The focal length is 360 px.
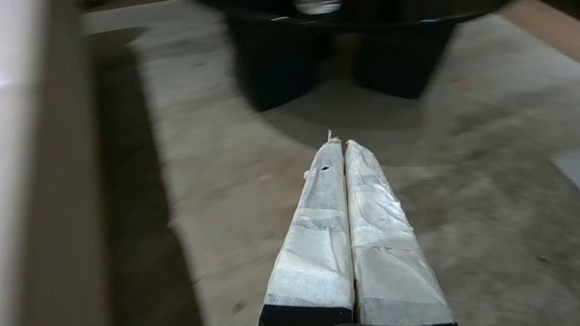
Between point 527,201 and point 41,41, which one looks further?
point 527,201

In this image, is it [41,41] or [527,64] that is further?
[527,64]

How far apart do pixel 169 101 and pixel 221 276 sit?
0.65m

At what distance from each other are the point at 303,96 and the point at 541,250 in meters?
0.79

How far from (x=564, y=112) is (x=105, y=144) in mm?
1418

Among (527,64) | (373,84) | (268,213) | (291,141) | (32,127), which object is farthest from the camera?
(527,64)

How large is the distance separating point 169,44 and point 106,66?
0.24m

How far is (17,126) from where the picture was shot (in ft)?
1.58

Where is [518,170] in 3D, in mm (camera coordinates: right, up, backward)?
(625, -20, -955)

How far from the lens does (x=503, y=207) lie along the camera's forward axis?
87.5cm

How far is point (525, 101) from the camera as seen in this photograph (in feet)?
3.79

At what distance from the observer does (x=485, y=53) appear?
135.8 centimetres

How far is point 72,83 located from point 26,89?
0.22m

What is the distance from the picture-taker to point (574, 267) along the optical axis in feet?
2.50

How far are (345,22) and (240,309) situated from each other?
0.59m

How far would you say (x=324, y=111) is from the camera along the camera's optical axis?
1.14 m

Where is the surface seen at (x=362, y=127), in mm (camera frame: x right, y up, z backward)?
(219, 105, -1082)

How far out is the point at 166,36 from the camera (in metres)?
1.47

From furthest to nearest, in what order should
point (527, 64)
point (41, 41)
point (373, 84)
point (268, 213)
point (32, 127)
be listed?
1. point (527, 64)
2. point (373, 84)
3. point (268, 213)
4. point (41, 41)
5. point (32, 127)

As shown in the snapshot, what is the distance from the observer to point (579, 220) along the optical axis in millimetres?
844

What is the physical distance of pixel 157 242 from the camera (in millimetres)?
839

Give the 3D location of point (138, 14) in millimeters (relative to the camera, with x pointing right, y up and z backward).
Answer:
(-657, 641, -1606)
